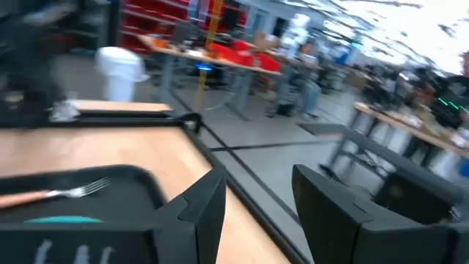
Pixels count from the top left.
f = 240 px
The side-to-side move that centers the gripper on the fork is 34 cm left.
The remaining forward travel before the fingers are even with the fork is 21 cm.
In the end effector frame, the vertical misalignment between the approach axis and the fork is 17 cm down.
